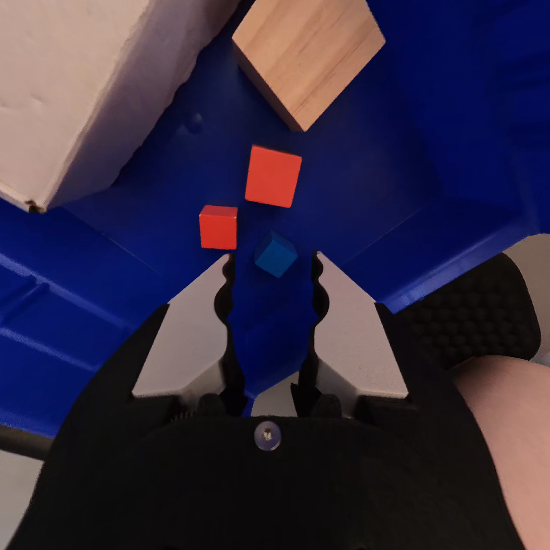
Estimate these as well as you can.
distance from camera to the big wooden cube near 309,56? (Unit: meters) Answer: 0.08m
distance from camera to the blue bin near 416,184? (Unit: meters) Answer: 0.15m
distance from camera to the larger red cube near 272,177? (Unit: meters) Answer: 0.11m
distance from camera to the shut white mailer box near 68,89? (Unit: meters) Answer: 0.07m
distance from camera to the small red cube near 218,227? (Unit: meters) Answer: 0.13m
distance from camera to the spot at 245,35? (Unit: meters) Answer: 0.08m
